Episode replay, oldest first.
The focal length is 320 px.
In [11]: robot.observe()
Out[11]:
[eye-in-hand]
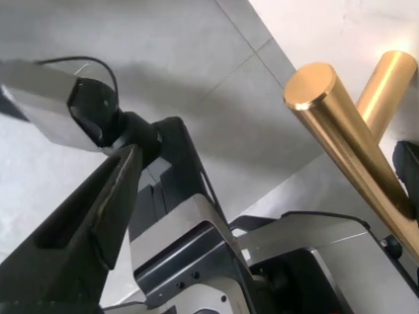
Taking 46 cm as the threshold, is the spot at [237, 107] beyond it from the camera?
Yes.
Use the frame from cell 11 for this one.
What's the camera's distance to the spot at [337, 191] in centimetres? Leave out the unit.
83.6
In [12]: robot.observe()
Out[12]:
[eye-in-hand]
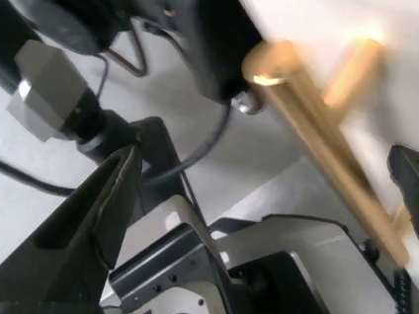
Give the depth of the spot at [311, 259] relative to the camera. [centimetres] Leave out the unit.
51.5
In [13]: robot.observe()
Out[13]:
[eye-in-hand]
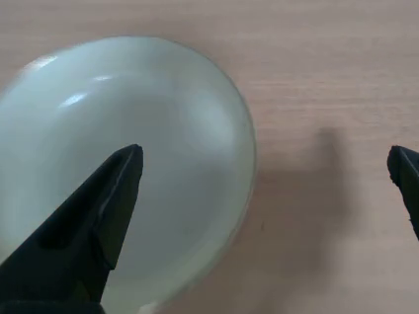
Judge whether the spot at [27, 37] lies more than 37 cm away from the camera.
No.
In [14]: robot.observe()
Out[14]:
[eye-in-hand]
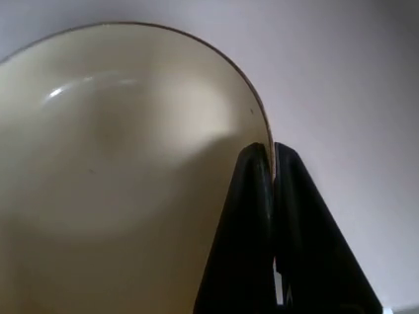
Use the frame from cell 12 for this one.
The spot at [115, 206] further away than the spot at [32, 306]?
Yes.
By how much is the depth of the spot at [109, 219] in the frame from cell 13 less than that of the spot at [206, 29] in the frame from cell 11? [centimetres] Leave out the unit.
50.5
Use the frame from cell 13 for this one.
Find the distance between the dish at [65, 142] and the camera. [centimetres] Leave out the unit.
19.3
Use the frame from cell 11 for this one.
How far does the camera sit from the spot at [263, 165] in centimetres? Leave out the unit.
88.2
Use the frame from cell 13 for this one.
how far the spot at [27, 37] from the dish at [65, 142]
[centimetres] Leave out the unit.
9.9
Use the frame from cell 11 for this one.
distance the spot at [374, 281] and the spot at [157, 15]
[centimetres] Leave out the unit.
56.5
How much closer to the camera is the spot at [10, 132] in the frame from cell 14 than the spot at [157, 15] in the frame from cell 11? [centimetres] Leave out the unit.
41.1
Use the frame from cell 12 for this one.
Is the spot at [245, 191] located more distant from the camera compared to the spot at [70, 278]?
Yes.
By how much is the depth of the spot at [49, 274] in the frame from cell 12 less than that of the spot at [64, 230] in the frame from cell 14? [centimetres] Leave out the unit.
8.7
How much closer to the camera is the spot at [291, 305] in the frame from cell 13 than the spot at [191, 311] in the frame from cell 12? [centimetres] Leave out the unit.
22.2
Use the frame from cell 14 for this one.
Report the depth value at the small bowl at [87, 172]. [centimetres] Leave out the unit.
16.4
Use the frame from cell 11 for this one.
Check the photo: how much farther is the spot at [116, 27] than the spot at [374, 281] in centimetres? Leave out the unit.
11.8
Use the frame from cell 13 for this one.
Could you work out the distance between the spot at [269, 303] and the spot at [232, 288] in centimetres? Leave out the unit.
1.8
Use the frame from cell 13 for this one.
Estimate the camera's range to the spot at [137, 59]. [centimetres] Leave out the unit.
19.7
